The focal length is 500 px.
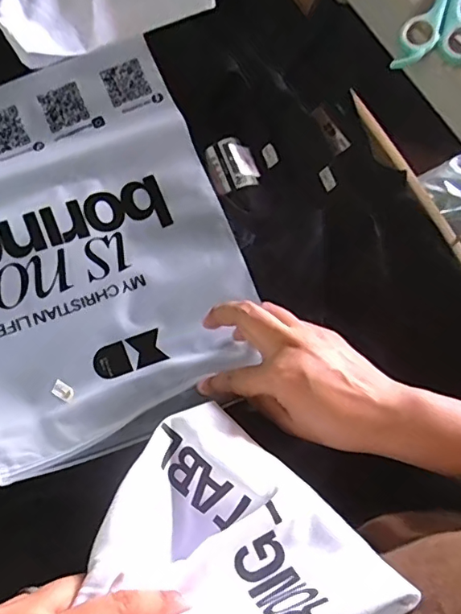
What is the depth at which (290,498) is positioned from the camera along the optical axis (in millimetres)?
294

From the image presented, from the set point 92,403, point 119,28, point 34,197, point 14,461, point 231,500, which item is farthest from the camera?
point 119,28

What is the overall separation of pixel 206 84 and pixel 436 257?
25.8 cm

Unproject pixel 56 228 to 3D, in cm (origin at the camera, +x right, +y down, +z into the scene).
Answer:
(-14.8, -6.4, 42.9)

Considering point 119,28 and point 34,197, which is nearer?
point 34,197

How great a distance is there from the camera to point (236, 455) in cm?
31.4

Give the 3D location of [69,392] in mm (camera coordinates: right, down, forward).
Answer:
(-127, 68, 383)

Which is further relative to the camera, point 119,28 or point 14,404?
point 119,28

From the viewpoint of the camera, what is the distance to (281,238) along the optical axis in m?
0.455

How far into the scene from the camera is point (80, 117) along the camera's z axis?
474 mm

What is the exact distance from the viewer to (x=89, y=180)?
1.482 ft

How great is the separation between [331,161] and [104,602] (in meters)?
0.393

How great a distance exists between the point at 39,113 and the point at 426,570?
46.6 cm

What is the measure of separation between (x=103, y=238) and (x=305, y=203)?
0.590ft

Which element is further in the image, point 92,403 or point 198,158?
point 198,158

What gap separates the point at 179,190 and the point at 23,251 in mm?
143

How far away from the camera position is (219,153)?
476mm

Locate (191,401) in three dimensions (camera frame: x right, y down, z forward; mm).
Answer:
(-31, 76, 394)

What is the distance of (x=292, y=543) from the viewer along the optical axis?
0.281m

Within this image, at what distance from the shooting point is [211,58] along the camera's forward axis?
0.487 m

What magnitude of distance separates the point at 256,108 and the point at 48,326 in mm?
269

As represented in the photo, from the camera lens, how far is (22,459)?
0.339 meters

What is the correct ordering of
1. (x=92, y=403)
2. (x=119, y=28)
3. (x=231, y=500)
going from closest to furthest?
1. (x=231, y=500)
2. (x=92, y=403)
3. (x=119, y=28)
